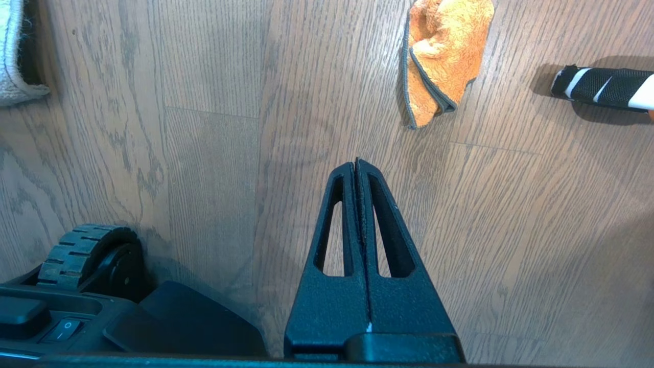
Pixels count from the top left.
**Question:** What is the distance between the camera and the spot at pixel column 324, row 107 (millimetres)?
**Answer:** I'd estimate 420 millimetres.

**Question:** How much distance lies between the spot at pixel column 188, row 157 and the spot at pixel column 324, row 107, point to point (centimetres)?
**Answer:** About 20.0 centimetres.

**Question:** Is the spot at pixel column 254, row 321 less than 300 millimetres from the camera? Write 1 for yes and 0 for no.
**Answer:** 0

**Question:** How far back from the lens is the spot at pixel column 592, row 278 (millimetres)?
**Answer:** The spot at pixel column 592, row 278 sits about 490 millimetres away.

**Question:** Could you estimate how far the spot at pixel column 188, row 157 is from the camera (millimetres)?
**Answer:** About 454 millimetres from the camera.

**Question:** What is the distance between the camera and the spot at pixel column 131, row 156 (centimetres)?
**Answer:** The depth is 45.9 centimetres.

